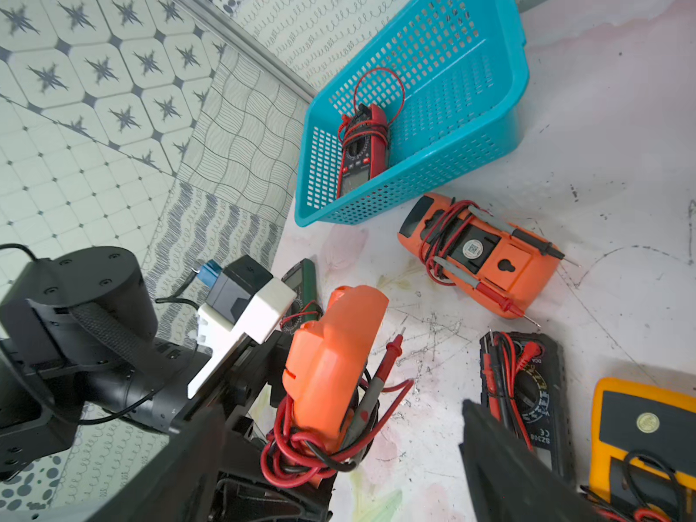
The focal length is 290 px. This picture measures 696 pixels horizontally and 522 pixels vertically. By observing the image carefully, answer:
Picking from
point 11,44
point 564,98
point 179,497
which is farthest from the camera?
point 11,44

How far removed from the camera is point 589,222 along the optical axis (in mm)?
287

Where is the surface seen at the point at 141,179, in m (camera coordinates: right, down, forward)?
(-0.415, -0.153, 0.568)

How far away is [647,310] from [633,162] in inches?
5.00

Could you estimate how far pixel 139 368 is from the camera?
20.5cm

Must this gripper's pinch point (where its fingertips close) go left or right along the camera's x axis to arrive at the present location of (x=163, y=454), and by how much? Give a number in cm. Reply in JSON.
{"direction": "left", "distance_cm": 4.3}

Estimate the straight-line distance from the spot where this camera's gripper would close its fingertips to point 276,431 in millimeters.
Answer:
92

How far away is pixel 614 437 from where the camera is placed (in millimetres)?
212

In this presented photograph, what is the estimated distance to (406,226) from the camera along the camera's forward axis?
388mm

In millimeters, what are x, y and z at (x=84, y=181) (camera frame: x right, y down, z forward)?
(-482, -136, 513)

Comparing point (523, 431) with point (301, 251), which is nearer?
point (523, 431)

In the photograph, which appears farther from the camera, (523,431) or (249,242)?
(249,242)

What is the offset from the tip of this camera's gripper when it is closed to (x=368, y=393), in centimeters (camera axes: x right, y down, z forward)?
(1.6, 3.2, 9.8)

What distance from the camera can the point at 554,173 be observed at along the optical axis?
0.32m

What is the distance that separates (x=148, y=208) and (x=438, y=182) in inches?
22.10

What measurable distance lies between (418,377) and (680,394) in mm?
218

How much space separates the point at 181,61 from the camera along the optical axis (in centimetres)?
59.2

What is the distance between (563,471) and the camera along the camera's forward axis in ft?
0.76

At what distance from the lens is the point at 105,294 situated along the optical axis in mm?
179

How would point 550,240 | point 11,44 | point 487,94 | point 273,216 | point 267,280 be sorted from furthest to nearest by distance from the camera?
point 273,216 → point 11,44 → point 487,94 → point 550,240 → point 267,280

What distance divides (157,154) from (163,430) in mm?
554

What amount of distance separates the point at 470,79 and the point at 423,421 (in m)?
0.44

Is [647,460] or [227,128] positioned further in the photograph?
[227,128]

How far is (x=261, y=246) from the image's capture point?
0.75 meters

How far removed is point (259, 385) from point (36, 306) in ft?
0.47

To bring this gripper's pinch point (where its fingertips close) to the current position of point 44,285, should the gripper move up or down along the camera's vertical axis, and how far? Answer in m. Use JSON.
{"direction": "up", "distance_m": 0.034}

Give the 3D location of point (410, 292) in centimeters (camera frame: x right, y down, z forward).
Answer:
(8.6, 4.1, 40.9)
